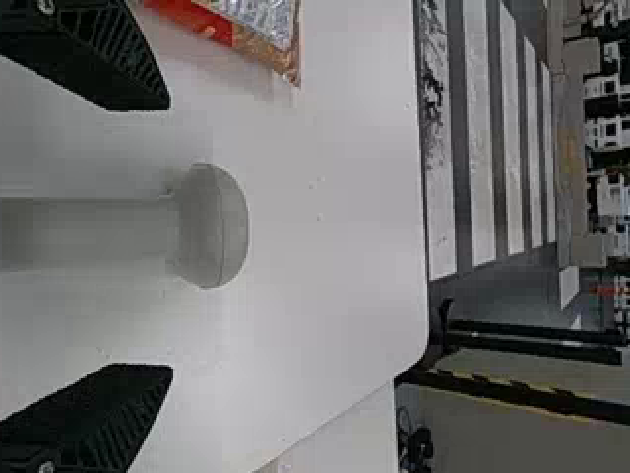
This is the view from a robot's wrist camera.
| pixel (587, 259) distance from viewpoint | 5.55 meters |
| depth to pixel (567, 308) | 6.30 meters |
| pixel (493, 225) / pixel (587, 259) distance | 3.17 meters |
| farther from camera (pixel (363, 101) vs pixel (493, 225)) | pixel (493, 225) |
| camera depth of pixel (451, 164) | 2.67 meters |
| d(pixel (363, 101), pixel (65, 306)) | 0.34 meters |
